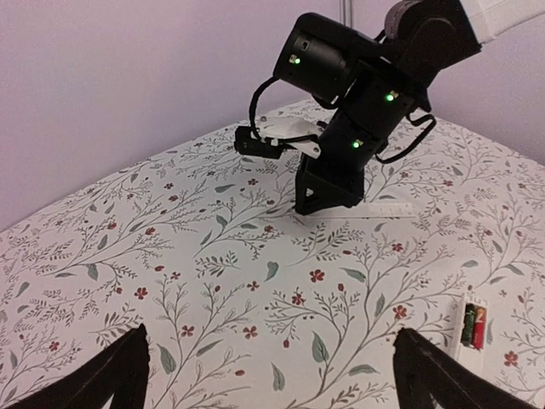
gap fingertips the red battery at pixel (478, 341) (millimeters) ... 218
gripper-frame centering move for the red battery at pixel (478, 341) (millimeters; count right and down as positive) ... 182, 106
